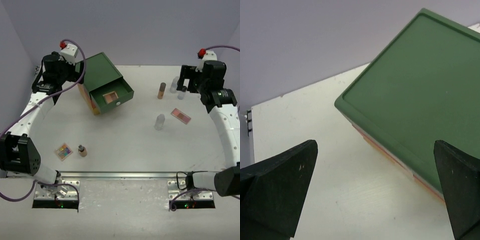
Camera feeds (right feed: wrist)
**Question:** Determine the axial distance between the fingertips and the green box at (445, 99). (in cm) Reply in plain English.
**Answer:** The along-axis distance from the fingertips to the green box at (445, 99) works out to 7.8 centimetres.

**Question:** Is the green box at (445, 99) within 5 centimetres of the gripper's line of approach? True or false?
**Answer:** false

